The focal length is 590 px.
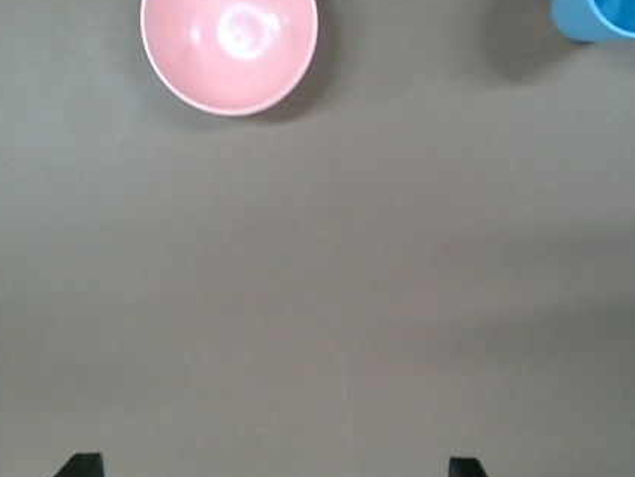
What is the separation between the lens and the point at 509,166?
50.8 cm

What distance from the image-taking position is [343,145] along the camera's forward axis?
513mm

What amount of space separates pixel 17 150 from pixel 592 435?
59.7 cm

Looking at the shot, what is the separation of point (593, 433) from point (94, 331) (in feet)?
1.596

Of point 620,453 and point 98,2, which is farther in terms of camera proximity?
point 620,453

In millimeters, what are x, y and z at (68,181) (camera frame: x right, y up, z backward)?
(-227, 51, -533)

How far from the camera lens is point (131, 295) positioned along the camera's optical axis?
548 mm

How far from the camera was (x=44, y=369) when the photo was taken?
1.859 ft

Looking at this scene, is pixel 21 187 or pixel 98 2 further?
pixel 21 187

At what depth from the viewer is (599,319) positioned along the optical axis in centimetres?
52.6

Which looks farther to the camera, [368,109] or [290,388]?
[290,388]

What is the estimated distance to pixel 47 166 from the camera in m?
0.531

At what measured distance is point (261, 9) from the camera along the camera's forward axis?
48.7cm

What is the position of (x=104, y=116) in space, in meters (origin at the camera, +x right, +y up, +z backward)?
(-0.189, 0.107, -0.521)

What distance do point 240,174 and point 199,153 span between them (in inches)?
1.60

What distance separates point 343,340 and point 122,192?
0.243 m

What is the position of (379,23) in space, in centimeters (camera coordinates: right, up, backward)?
(5.2, 18.0, -49.4)

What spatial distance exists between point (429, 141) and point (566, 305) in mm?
195

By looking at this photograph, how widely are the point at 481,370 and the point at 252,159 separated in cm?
28.7

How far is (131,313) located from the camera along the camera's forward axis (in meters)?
0.551

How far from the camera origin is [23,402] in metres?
0.574
